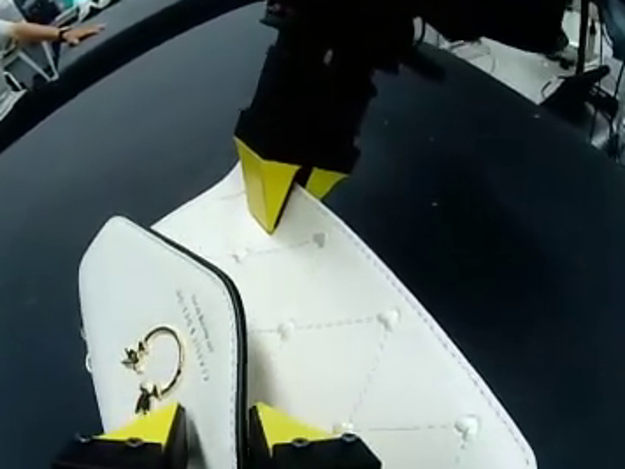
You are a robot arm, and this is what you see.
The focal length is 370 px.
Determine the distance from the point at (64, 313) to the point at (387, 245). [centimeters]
22.9cm.
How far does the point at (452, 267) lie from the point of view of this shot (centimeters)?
19.3cm.
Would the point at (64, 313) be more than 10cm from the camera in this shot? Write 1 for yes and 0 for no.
1
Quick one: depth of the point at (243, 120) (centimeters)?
15.2cm.
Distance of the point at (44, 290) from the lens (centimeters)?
24.3cm.
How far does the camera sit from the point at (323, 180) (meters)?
0.174m.
